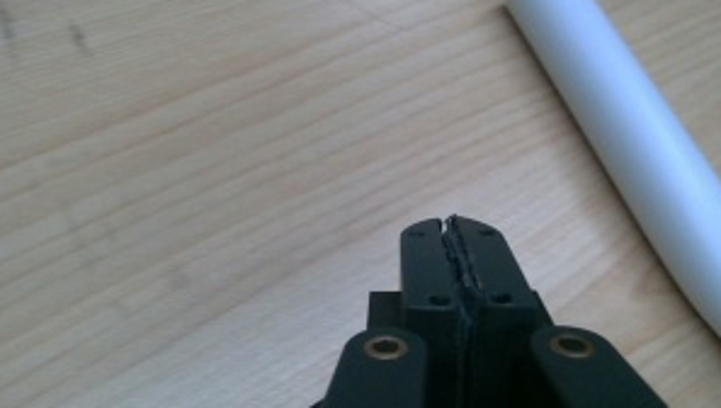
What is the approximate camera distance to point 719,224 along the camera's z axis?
13.9 centimetres

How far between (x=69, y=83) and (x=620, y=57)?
0.589ft

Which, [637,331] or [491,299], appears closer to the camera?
[491,299]

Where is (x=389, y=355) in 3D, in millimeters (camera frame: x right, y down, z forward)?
(4, 20, 69)

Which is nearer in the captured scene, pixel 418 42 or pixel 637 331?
pixel 637 331

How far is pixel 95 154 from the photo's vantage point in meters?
0.169

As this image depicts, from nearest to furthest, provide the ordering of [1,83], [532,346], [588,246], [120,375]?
[532,346] < [120,375] < [588,246] < [1,83]

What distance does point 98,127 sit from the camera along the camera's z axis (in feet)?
0.570

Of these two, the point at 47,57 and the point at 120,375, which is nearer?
the point at 120,375

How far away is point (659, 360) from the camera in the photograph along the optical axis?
140mm

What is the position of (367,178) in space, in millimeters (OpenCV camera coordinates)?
(3, -8, 166)

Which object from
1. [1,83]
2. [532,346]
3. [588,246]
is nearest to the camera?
[532,346]

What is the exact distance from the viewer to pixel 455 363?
0.246 feet

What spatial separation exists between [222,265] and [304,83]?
2.77 inches

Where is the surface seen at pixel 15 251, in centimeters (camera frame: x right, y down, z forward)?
(-9.7, 1.4, 15.3)

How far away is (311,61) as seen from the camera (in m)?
0.189

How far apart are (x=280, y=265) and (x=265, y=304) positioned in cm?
1.2

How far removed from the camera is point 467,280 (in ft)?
0.270

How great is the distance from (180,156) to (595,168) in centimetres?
13.4

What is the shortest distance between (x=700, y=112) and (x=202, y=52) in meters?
0.178

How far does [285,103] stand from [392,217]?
0.180 ft

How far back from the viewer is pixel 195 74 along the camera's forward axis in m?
0.185

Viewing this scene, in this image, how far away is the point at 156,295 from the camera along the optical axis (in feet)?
0.482
